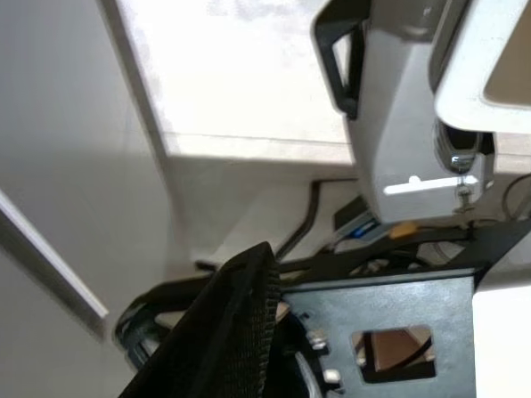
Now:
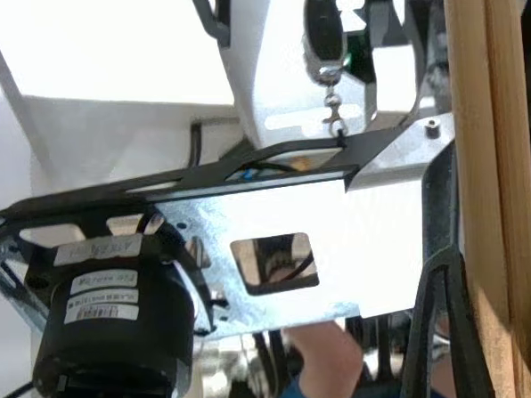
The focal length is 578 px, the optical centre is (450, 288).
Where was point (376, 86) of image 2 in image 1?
[494, 155]
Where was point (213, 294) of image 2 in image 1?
[328, 379]
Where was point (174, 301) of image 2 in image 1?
[292, 391]
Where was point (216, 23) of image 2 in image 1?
[345, 98]
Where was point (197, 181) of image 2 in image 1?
[326, 270]
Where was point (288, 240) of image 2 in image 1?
[410, 333]
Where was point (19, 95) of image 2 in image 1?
[165, 155]
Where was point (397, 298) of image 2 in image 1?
[519, 393]
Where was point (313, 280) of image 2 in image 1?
[430, 369]
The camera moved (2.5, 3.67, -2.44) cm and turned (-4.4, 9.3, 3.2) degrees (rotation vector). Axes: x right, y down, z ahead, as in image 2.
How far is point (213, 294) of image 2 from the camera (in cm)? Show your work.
In image 1: (328, 379)
Lens distortion: small
Without the rotation = (328, 379) rotated by (4.4, -9.3, -3.2) degrees = (232, 347)
Parallax in y = 347 − 294 = 53 px
Pixels from centre = 347 − 288 = 59 px
Depth = (focal length × move down − pixels from centre × move ahead) / parallax = (578 × 3.67 − 59 × (-2.44)) / 53 = (2121.26 − (-143.96)) / 53 = 2265.22 / 53 = 42.7 cm
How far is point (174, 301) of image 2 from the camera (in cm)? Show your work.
In image 1: (292, 391)
Lens distortion: small
Without the rotation = (292, 391) rotated by (4.4, -9.3, -3.2) degrees = (193, 362)
Parallax in y = 362 − 301 = 61 px
Pixels from centre = 362 − 288 = 74 px
Depth = (focal length × move down − pixels from centre × move ahead) / parallax = (578 × 3.67 − 74 × (-2.44)) / 61 = (2121.26 − (-180.56)) / 61 = 2301.82 / 61 = 37.7 cm
